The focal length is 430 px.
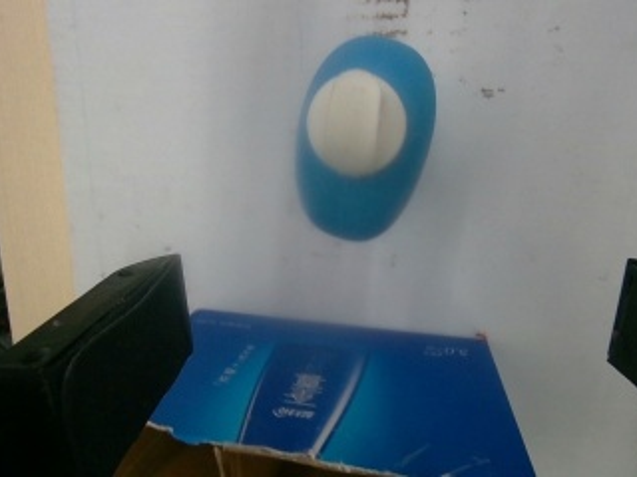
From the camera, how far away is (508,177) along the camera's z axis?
30.9 cm

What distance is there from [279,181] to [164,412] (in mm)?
184

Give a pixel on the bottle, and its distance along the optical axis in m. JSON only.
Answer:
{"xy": [365, 140], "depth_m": 0.293}

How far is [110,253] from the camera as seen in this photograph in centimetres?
39.0

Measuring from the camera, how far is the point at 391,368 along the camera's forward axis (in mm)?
289

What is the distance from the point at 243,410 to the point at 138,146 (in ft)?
0.774

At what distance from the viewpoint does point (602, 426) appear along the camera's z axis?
13.09 inches

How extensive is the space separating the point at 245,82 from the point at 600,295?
31.6 cm

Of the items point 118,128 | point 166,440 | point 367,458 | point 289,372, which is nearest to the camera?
point 367,458

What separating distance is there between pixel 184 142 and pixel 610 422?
0.413m

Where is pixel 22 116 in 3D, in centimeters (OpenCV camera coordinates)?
(-25.5, -10.6, 39.5)

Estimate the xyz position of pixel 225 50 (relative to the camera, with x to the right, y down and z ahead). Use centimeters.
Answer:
(-6.9, -14.3, 33.3)

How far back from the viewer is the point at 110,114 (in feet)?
1.192

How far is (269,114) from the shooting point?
0.336 m

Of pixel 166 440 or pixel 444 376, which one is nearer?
pixel 444 376

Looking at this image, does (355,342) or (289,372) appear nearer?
(289,372)

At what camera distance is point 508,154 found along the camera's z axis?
0.306 meters

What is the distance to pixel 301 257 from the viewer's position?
355 mm
